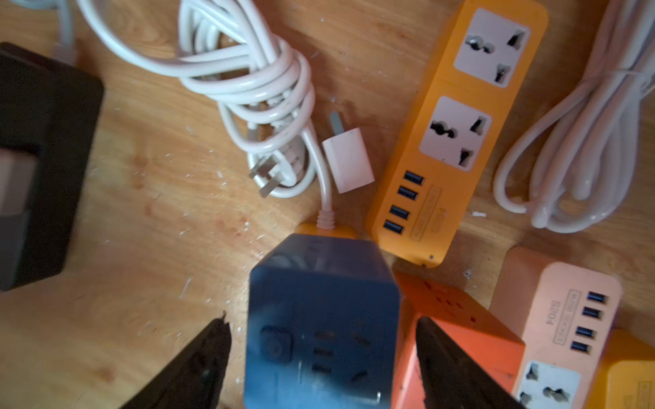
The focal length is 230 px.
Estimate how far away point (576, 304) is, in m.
0.143
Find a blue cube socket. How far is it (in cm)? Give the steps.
Pixel: (324, 290)
Endpoints: (248, 320), (397, 327)
Apparent size = sqrt((397 - 248)^2 + (327 - 320)^2) = 149 px
Actual size: about 5.8 cm
Depth = focal length * actual size / apparent size = 230 * 5.8 / 149 = 9.0 cm
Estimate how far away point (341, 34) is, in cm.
16.7
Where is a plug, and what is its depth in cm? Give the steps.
Pixel: (344, 148)
Endpoints: (333, 112), (357, 188)
Apparent size = sqrt((357 - 333)^2 + (188 - 112)^2) = 80 px
Actual size: about 5.0 cm
Depth = focal length * actual size / apparent size = 230 * 5.0 / 80 = 14.4 cm
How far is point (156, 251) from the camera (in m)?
0.187
